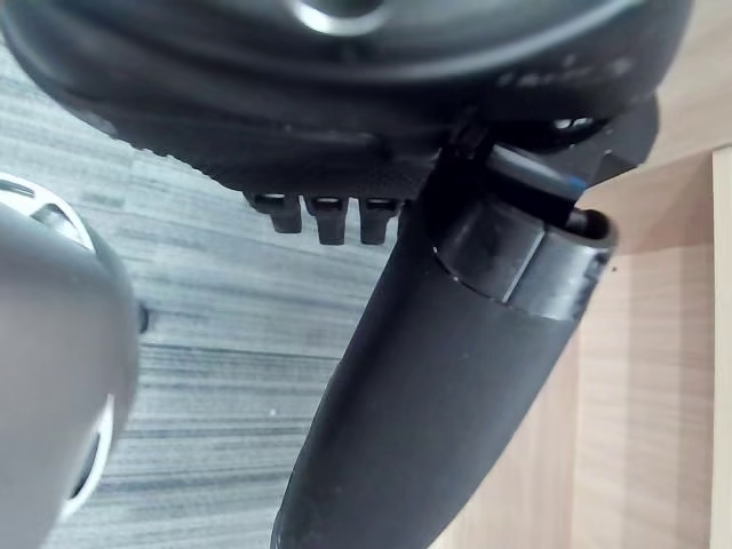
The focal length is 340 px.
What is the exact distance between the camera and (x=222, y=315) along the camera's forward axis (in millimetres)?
558

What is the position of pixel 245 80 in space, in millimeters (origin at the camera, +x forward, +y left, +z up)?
(41, 16, 26)

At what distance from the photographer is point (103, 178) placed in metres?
0.498

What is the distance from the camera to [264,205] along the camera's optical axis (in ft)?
0.352

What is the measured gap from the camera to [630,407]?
2.416ft

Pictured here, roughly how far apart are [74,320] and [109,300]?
0.027m

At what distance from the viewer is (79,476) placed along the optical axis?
0.136m

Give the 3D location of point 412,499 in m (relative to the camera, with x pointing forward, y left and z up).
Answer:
(0.061, -0.006, -0.037)

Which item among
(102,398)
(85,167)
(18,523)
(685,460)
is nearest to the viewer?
(18,523)

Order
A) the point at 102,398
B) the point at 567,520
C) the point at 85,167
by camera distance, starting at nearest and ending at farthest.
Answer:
the point at 102,398 → the point at 85,167 → the point at 567,520

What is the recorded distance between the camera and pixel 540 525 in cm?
76.2

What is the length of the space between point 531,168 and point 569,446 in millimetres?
964

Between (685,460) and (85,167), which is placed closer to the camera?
(85,167)

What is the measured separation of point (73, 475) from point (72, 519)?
0.503 m

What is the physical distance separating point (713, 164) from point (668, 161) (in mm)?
45

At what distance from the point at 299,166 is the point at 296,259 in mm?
570

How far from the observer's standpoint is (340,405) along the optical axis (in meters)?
0.062

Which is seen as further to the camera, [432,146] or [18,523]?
[18,523]

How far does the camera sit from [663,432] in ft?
2.220

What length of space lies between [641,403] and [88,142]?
1.093 m

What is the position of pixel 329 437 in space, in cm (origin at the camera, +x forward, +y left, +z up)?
(6.4, 0.9, -2.7)

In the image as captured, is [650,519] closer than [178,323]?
No

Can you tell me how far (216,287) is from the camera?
0.556 m
